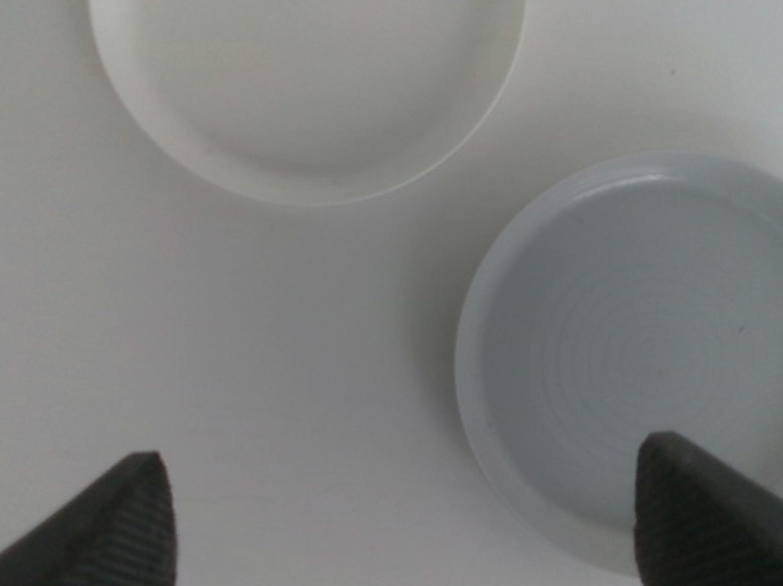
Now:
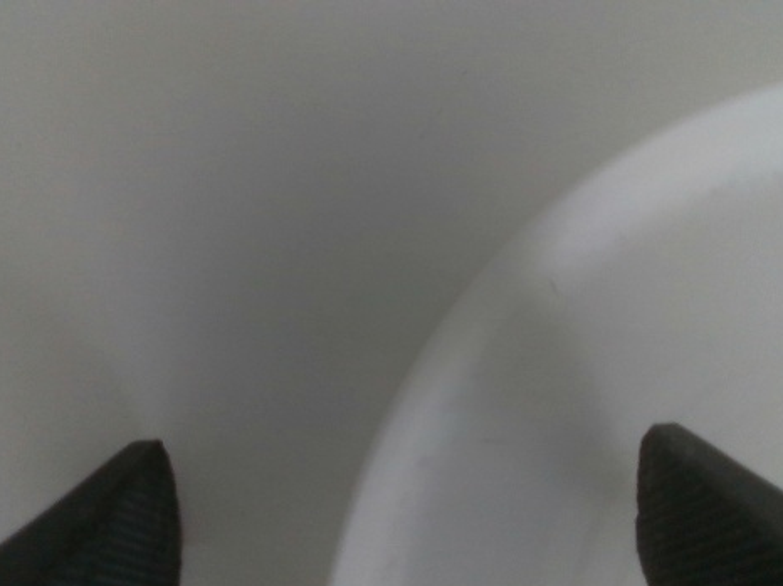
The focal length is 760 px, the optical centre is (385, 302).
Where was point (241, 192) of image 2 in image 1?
out of view
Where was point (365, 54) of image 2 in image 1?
out of view
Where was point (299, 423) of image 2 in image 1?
out of view
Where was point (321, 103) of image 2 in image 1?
out of view
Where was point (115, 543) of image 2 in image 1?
on the gripper
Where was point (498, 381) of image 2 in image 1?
out of view
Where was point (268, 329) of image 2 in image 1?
out of view
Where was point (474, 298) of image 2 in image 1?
out of view
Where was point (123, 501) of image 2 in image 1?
on the gripper
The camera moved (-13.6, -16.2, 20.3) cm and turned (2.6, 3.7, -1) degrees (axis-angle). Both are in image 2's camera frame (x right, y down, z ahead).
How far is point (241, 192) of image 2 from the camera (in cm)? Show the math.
Match in image 1: out of view, so can't triangulate
Estimated depth ≈ 14.3 cm
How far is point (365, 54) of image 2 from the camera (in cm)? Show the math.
Match in image 1: out of view, so can't triangulate
Estimated depth ≈ 14.7 cm
